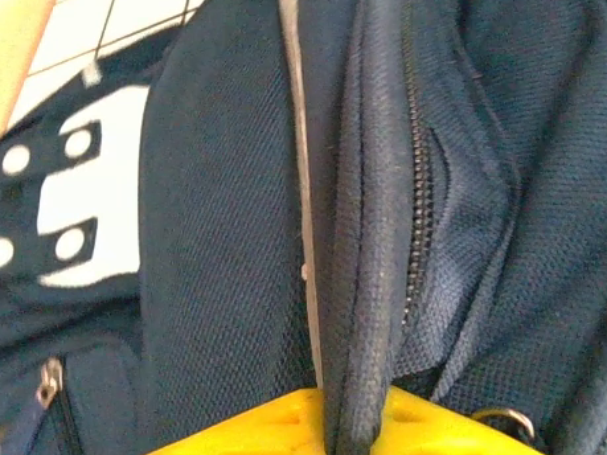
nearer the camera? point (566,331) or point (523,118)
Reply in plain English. In the comparison between point (566,331) and point (523,118), the closer to the camera is point (566,331).
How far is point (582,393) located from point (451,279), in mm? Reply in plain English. The actual distance between point (582,393) and point (451,279) is close to 31 millimeters.
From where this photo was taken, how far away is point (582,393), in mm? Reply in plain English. From the look of it, point (582,393) is 87 millimeters from the camera.
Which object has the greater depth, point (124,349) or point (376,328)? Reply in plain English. Comparing point (124,349) with point (376,328), the object at greater depth is point (124,349).
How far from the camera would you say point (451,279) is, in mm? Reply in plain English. Point (451,279) lies at roughly 104 millimeters from the camera.
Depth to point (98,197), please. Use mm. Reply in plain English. The distance from the camera to point (98,197) is 245 millimeters.
